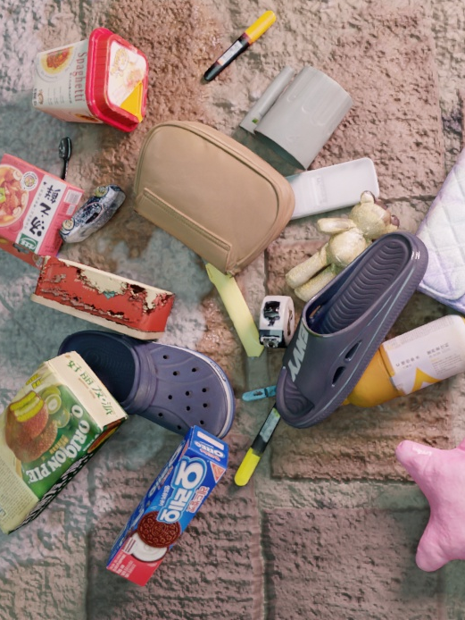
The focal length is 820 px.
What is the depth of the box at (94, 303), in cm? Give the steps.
Edge pixels: (38, 278), (168, 319)
Real size parallel to the image plane ≈ 17.6 cm
Size in the image = √((168 - 38)² + (319 - 278)²) = 136 px
Depth = focal length · real size / size in the image = 820 · 17.6 / 136 = 106.1 cm
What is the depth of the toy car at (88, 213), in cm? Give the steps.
Edge pixels: (119, 187), (65, 242)
Real size parallel to the image plane ≈ 10.4 cm
Size in the image = √((119 - 65)² + (242 - 187)²) = 77 px
Depth = focal length · real size / size in the image = 820 · 10.4 / 77 = 110.8 cm
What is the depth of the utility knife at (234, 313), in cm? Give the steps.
Edge pixels: (209, 263), (257, 357)
Real size parallel to the image plane ≈ 13.6 cm
Size in the image = √((257 - 209)² + (357 - 263)²) = 106 px
Depth = focal length · real size / size in the image = 820 · 13.6 / 106 = 105.2 cm
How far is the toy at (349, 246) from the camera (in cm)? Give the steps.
Edge pixels: (287, 285), (385, 207)
Real size parallel to the image plane ≈ 15.5 cm
Size in the image = √((385 - 287)² + (285 - 207)²) = 125 px
Depth = focal length · real size / size in the image = 820 · 15.5 / 125 = 101.7 cm
